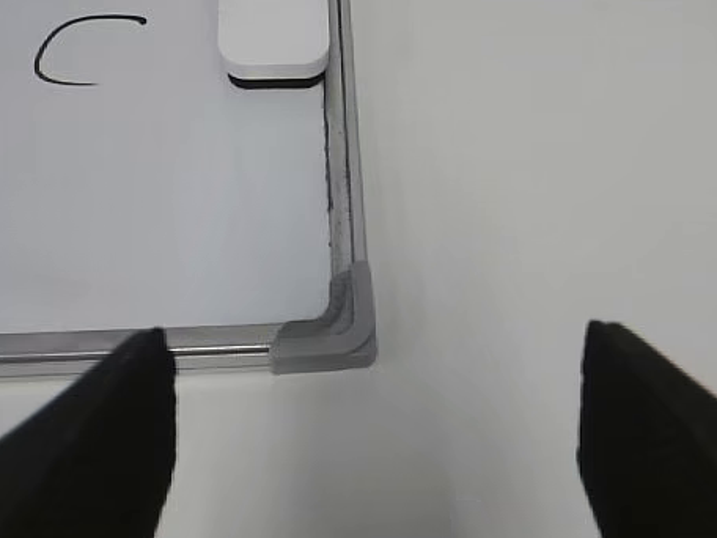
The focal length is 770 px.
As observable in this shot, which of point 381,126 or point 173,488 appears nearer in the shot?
point 173,488

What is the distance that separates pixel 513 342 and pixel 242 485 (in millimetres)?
131

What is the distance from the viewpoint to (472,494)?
31.1 centimetres

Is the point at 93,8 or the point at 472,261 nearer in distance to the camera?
the point at 472,261

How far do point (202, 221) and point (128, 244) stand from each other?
3.5 centimetres

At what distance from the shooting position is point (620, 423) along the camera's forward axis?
0.105 metres

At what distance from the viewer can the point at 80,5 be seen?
453 millimetres

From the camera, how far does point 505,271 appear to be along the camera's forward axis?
36.7cm

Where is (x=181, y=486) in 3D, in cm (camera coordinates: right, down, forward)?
(-6.9, 8.4, 31.0)

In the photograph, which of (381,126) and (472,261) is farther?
(381,126)

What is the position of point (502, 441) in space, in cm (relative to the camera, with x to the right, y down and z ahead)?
(5.9, 7.1, 32.3)

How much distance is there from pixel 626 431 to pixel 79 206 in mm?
325

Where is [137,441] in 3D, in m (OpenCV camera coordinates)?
(-0.029, 0.022, 0.104)

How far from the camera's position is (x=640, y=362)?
0.343ft

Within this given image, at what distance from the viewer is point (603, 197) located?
1.285ft

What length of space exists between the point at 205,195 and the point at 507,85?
7.16 inches

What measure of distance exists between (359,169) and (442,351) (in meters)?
0.108

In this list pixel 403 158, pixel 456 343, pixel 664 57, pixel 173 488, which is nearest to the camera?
pixel 173 488

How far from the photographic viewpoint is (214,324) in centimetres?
34.2

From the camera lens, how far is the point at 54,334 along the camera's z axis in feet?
1.110

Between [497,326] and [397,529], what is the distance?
3.93 inches

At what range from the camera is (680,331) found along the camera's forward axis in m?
0.352

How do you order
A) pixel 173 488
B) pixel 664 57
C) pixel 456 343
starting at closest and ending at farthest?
pixel 173 488
pixel 456 343
pixel 664 57
